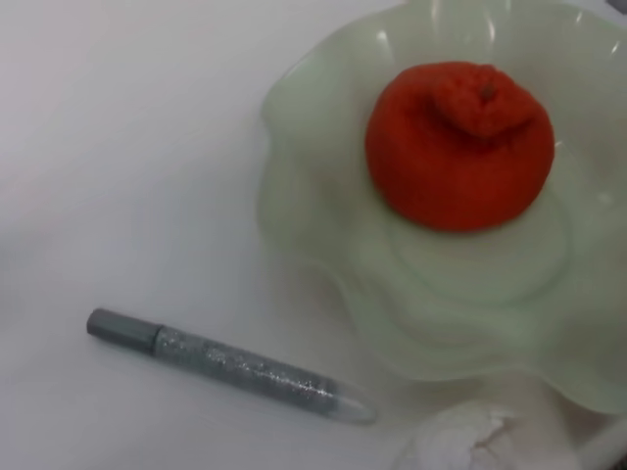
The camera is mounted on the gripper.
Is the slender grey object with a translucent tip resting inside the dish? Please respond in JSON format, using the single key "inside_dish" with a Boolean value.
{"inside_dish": false}

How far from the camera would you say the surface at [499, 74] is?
25.5 cm

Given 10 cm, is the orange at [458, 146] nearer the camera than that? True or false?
False

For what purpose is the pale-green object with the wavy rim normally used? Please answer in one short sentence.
It is normally used for holding or serving food, such as fruit.

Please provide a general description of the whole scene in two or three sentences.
A pale-green dish with a wavy rim stands on a pale surface and holds a round, reddish-orange object that resembles a citrus fruit. A slender grey, pen-shaped object with a translucent tip lies on the surface beside the dish. A crumpled white object is partly visible at the bottom edge of the view.

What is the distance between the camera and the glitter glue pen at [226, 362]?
24.6 cm

